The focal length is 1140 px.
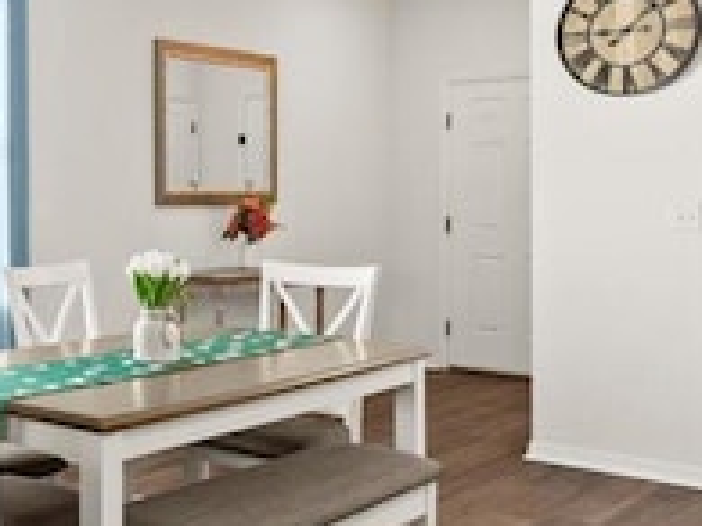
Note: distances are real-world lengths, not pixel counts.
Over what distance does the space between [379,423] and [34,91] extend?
2489 mm

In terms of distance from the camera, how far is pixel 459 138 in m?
8.08

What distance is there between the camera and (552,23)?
549 centimetres

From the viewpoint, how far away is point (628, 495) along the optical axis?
5.05m

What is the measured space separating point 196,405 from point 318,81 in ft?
16.5

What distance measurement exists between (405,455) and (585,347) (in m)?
2.34

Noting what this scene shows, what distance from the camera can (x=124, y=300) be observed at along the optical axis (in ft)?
18.5

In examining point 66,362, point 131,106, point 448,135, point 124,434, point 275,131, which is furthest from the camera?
point 448,135

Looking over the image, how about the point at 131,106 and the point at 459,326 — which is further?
the point at 459,326

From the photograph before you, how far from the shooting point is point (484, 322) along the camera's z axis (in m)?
8.12

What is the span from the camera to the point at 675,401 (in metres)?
5.33

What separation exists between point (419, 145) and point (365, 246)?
0.83 meters

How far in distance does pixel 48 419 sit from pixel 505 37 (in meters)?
6.01

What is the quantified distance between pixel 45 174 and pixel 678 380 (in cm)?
284

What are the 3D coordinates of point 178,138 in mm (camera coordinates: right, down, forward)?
(-910, -658, 6015)

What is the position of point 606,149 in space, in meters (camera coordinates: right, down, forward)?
(1.05, -0.50, 5.43)

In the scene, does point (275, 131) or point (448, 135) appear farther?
point (448, 135)

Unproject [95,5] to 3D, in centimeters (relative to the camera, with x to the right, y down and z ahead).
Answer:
(-123, -126, 543)

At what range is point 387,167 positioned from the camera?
825 cm

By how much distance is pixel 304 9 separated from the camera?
7.19 meters

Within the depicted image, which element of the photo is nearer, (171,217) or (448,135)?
(171,217)

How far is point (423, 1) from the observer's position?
8156 mm

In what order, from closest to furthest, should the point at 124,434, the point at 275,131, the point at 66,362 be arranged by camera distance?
the point at 124,434
the point at 66,362
the point at 275,131
